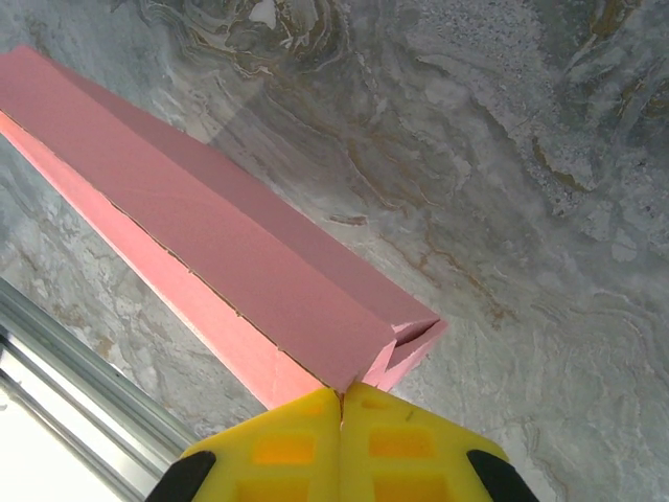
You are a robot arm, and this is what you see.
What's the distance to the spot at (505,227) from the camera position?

Approximately 22.6 centimetres.

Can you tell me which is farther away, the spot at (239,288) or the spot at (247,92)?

The spot at (247,92).

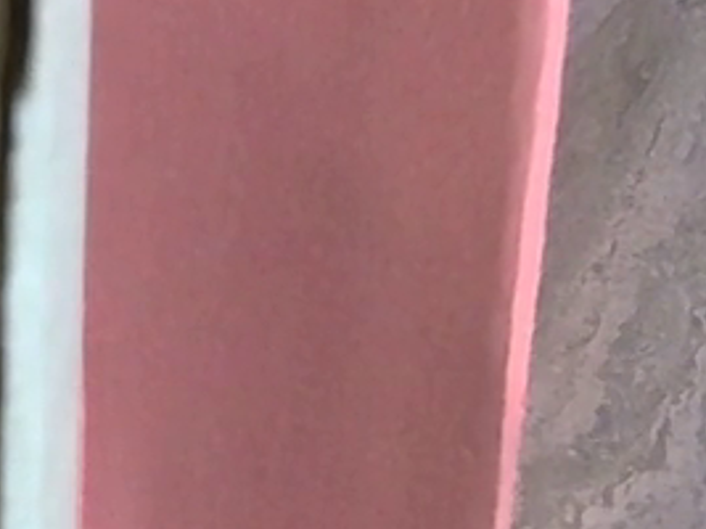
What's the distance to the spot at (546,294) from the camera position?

Approximately 19.4 centimetres.

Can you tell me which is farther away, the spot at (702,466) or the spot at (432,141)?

The spot at (702,466).

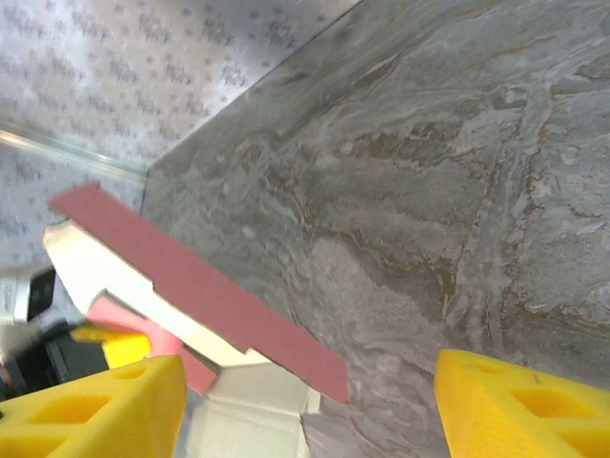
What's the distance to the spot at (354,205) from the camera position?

Approximately 38.2 centimetres.

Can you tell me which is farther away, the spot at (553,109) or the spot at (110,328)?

The spot at (110,328).

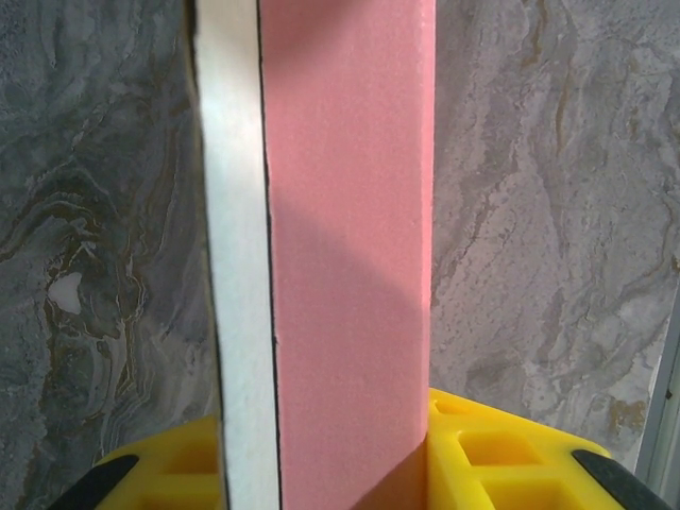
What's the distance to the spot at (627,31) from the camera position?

Approximately 17.5 centimetres.

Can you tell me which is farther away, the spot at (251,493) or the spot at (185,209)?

The spot at (185,209).

